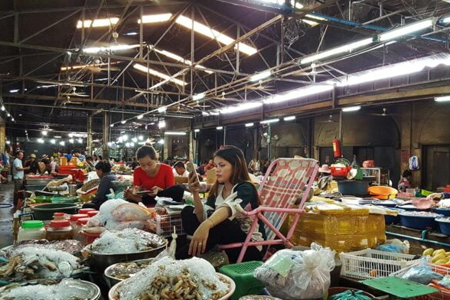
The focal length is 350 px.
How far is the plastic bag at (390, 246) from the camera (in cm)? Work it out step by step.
Opposite edges: (376, 246), (409, 250)
Actual span ≈ 34.4 cm
Span in pixels = √((409 − 376)² + (250 − 246)²) = 33 px
Distance = focal length × actual span ÷ span in pixels = 350 × 34.4 ÷ 33 = 364.8 cm
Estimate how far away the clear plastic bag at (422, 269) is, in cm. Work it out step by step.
Opposite edges: (403, 278), (426, 257)
Actual span ≈ 21.7 cm
Span in pixels = √((426 − 403)² + (278 − 257)²) = 31 px
Distance = focal length × actual span ÷ span in pixels = 350 × 21.7 ÷ 31 = 245.0 cm
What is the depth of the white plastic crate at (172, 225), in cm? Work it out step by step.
Opposite edges: (159, 233), (185, 233)
Actual span ≈ 24.1 cm
Span in pixels = 185 − 159 = 26 px
Distance = focal length × actual span ÷ span in pixels = 350 × 24.1 ÷ 26 = 324.4 cm
